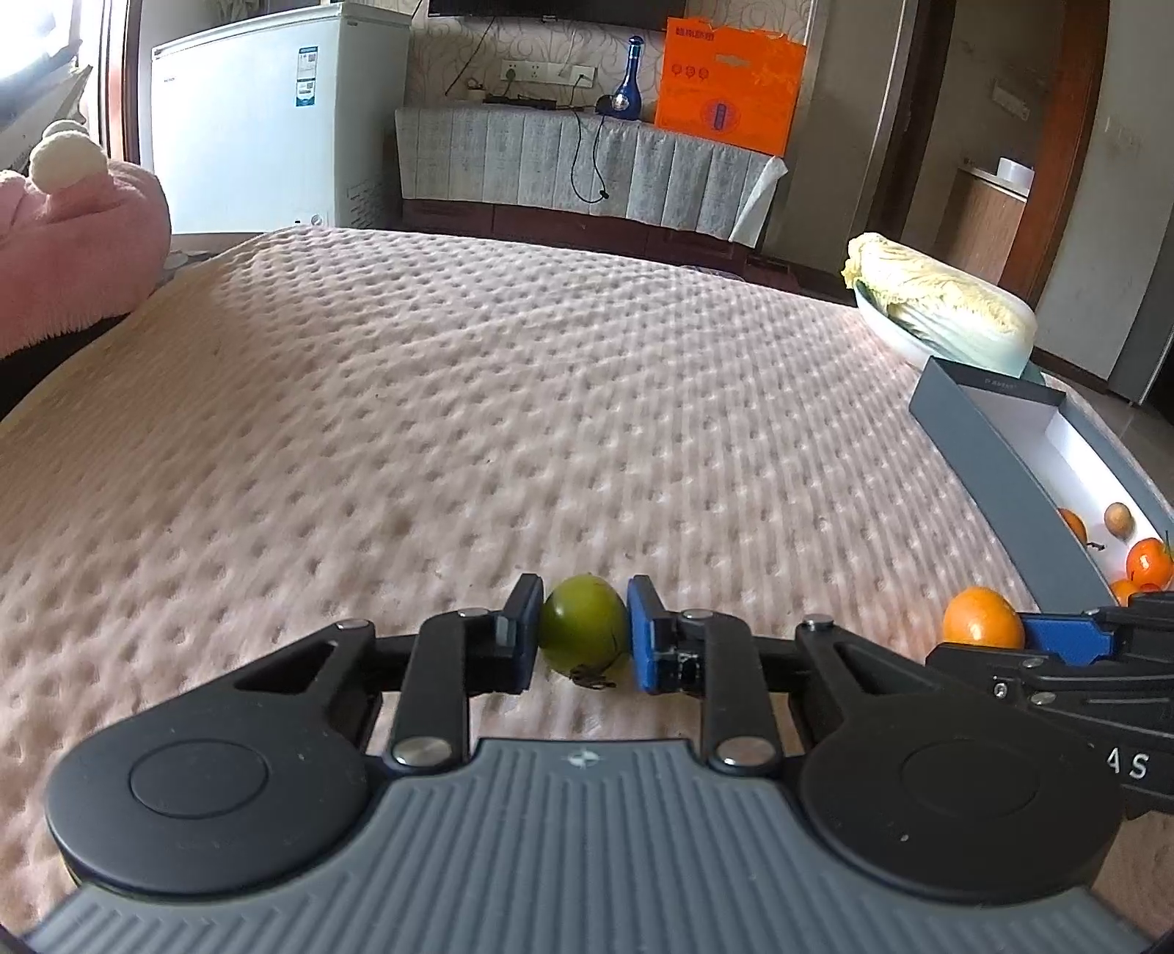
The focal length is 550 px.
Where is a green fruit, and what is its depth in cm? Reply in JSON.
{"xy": [585, 637], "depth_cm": 13.6}
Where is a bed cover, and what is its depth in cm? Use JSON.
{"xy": [376, 425], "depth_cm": 24.3}
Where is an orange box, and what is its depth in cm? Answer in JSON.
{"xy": [727, 81], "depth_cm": 128.3}
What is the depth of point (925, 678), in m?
0.071
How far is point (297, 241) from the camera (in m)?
0.430
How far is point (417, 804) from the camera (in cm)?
4.9
